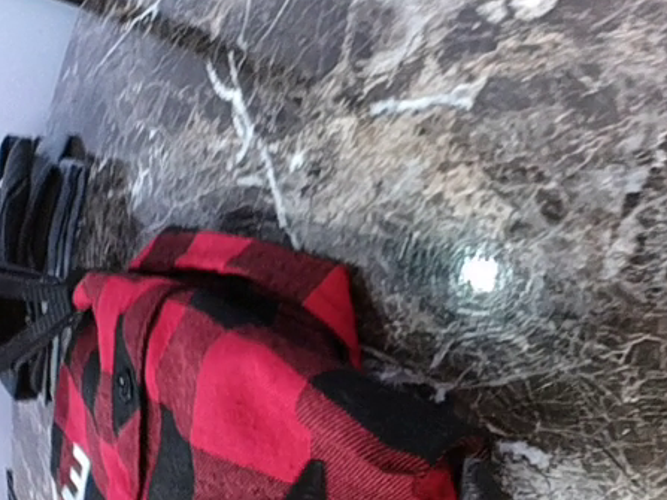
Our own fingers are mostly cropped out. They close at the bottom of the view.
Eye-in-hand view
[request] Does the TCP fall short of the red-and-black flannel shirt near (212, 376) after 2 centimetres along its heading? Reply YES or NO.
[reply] YES
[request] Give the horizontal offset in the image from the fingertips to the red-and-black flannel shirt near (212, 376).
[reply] 2.1 inches to the left
